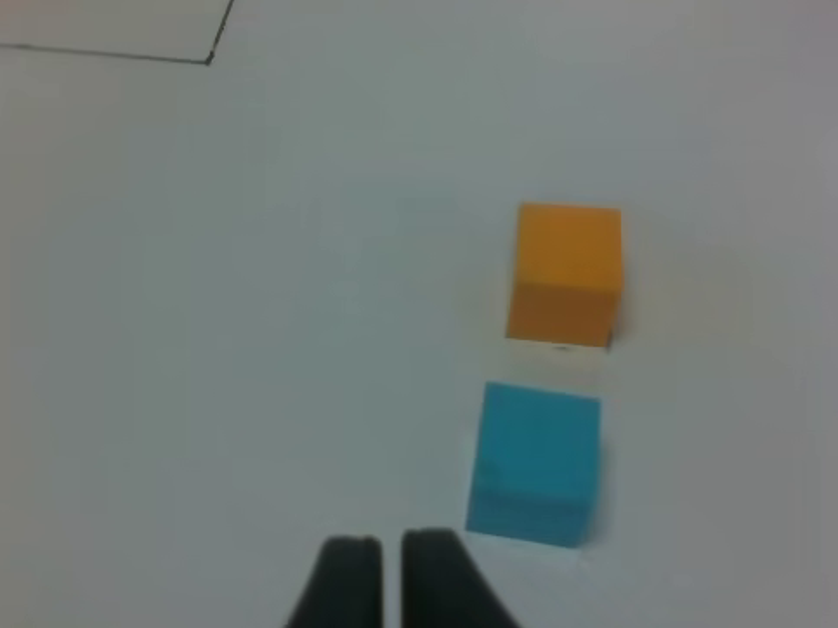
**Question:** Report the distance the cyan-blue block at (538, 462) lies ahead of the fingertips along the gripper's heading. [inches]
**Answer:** Estimated 8.2 in.

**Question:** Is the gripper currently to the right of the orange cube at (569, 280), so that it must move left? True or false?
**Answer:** False

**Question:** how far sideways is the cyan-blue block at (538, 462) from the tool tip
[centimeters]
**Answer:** It's 6.3 cm right.

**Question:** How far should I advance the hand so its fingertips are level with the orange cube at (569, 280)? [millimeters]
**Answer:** It's 270 mm.

